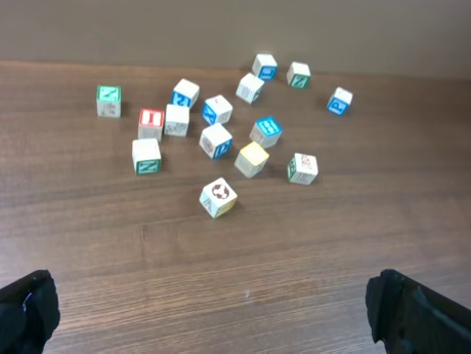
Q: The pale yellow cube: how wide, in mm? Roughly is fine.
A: Close to 37mm.
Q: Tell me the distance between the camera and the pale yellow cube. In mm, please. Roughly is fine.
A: Somewhere near 427mm.
